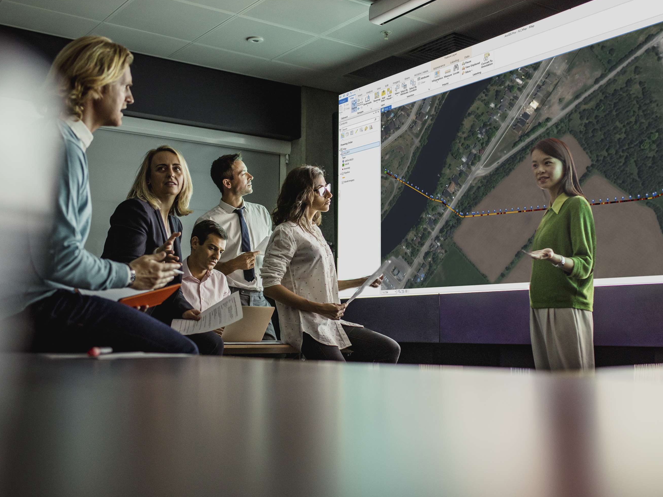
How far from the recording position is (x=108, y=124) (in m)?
1.45

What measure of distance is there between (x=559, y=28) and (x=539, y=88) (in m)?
0.29

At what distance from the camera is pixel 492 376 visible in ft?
1.21

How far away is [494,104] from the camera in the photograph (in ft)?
11.5

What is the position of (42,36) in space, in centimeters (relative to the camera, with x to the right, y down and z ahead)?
(-185, -136, 430)

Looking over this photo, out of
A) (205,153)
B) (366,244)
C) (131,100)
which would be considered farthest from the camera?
(205,153)

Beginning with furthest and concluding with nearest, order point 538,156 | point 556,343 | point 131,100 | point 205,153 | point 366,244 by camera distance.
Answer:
point 205,153 > point 366,244 > point 538,156 > point 556,343 > point 131,100

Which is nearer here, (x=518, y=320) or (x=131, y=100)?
(x=131, y=100)

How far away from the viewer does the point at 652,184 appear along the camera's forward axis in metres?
2.79

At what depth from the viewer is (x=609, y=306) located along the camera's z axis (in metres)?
2.86

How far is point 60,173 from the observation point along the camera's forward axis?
115 centimetres

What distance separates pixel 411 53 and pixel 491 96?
899 mm

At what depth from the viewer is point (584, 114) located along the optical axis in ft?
10.1

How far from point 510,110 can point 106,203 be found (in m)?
2.82

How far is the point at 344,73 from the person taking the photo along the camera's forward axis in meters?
4.95

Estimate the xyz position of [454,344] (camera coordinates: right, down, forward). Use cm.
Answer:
(71, 55, 384)

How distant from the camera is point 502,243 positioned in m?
3.37

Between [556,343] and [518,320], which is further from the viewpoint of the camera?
[518,320]

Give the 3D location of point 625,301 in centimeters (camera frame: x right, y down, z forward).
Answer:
(126, 23, 282)

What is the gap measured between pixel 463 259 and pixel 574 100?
1001 millimetres

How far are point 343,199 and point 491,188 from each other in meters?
1.28

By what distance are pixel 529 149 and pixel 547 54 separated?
47 cm

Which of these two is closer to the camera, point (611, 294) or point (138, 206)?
point (138, 206)
